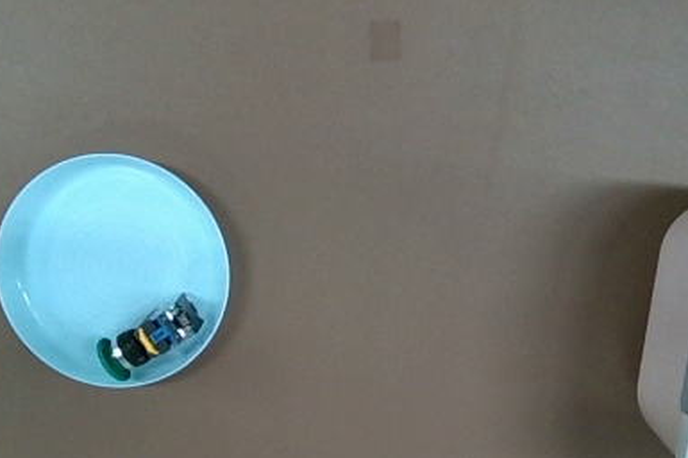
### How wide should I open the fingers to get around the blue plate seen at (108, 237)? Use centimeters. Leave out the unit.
18.5

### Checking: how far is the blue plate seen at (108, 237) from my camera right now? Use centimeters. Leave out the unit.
54.8

